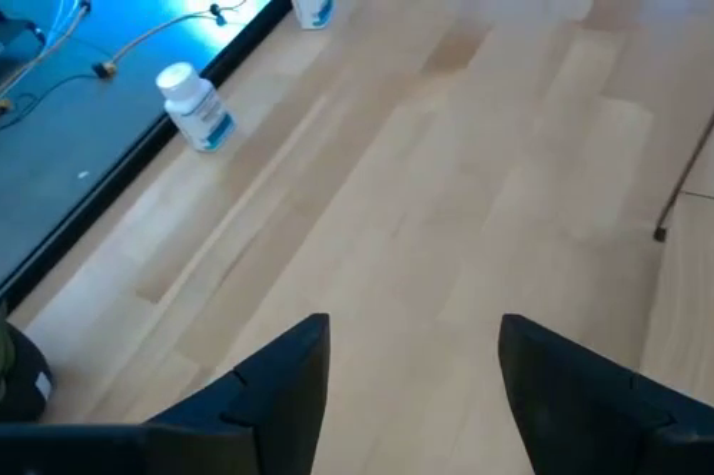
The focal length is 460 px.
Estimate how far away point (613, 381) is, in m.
0.072
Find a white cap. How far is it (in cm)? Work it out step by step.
Position in the image: (179, 80)
Opposite edges: (162, 94), (195, 71)
Size in the image = sqrt((195 - 162)^2 + (94 - 71)^2) = 40 px
True size: about 4.0 cm
Depth = focal length * true size / size in the image = 460 * 4.0 / 40 = 46.0 cm
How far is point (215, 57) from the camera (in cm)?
59.1
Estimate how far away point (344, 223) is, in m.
0.416
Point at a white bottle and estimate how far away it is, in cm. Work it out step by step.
Position in the image: (195, 108)
Opposite edges: (174, 120), (215, 92)
Size in the image = sqrt((215 - 174)^2 + (120 - 92)^2) = 50 px
True size: about 5.2 cm
Depth = focal length * true size / size in the image = 460 * 5.2 / 50 = 47.8 cm
